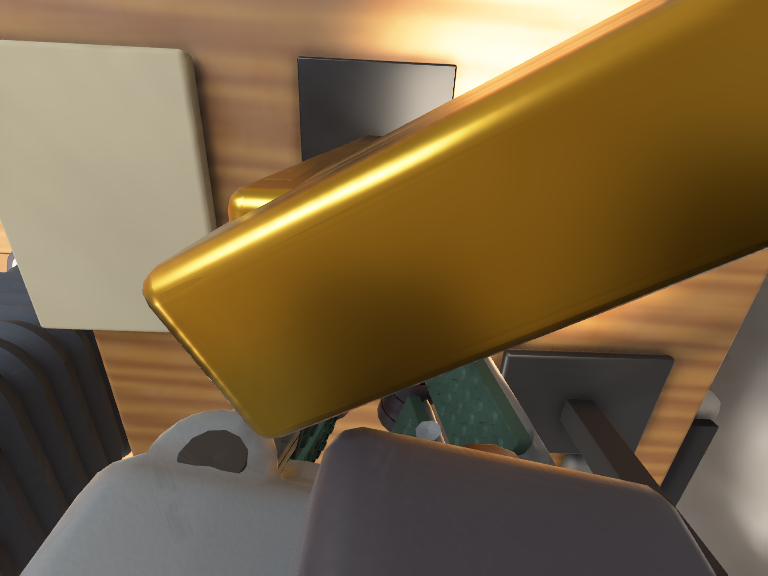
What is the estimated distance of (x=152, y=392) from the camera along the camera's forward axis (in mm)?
405

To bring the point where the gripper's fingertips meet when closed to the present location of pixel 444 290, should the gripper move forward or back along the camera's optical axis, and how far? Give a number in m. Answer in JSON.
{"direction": "back", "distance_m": 0.113}

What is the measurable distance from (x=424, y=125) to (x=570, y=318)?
0.015 meters

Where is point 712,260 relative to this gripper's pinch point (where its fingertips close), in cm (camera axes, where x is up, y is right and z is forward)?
(0.3, 1.8, -11.4)

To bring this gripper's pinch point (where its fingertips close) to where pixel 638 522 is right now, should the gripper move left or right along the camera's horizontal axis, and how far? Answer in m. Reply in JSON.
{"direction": "right", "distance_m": 0.019}

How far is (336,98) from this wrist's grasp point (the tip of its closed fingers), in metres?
0.209

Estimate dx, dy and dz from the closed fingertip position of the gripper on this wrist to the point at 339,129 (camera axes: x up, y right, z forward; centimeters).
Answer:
(12.7, -3.7, 15.2)

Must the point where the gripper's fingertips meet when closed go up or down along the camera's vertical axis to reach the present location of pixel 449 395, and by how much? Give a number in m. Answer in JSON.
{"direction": "down", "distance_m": 0.023}

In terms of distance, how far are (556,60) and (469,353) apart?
0.018 metres

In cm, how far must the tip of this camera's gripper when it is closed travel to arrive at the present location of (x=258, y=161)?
23.0

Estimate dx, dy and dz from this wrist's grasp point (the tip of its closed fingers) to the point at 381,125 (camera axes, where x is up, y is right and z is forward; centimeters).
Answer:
(13.0, -0.4, 15.1)

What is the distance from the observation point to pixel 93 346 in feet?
2.146

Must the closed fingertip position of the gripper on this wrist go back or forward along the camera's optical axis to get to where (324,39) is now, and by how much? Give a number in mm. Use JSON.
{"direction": "forward", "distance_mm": 137}

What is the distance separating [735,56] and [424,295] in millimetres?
19

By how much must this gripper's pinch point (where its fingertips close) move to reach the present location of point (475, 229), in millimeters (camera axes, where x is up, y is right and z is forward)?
(5, 4, -115)

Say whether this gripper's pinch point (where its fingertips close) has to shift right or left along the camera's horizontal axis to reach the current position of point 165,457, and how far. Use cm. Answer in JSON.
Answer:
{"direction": "left", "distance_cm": 2.8}

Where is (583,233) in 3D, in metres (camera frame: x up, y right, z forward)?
(0.003, 0.012, 0.021)

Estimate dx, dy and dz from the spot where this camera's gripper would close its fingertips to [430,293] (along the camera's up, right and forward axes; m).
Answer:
(0.001, 0.001, -0.113)

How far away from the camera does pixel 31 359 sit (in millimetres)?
544

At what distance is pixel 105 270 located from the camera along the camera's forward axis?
32.8 cm
